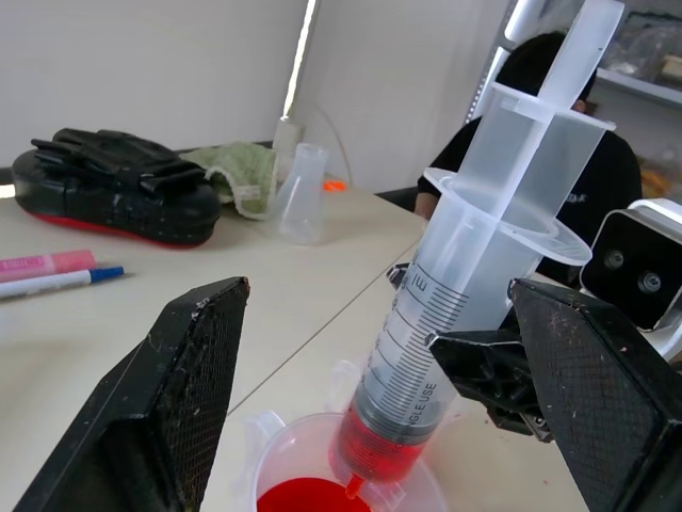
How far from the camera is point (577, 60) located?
12.3 cm

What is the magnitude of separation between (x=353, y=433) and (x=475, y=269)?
10.2 cm

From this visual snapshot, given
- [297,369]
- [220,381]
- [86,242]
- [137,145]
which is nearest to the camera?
[220,381]

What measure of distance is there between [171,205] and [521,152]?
0.424 meters

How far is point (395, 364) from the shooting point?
167 millimetres

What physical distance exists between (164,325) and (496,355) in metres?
0.114

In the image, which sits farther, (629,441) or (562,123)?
(562,123)

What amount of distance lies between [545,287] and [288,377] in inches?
12.45

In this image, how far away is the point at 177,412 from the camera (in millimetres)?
63

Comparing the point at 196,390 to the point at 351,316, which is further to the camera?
the point at 351,316

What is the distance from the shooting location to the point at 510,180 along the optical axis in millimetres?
133

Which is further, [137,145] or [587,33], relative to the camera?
[137,145]

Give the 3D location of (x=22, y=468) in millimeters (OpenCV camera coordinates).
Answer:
(-191, 127, 250)

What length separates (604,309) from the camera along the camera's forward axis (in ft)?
0.250

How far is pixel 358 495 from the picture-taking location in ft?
0.726

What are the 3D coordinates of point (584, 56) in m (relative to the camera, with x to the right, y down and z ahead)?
(0.072, -0.060, 0.122)

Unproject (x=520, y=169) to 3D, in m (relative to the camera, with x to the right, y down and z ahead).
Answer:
(0.056, -0.028, 0.129)

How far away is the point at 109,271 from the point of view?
415 millimetres

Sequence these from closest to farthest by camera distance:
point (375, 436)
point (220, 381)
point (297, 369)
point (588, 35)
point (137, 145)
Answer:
point (220, 381), point (588, 35), point (375, 436), point (297, 369), point (137, 145)

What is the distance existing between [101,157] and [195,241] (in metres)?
0.139

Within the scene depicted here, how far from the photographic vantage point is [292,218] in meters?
0.601

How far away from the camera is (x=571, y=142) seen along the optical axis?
129 millimetres

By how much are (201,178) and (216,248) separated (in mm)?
91
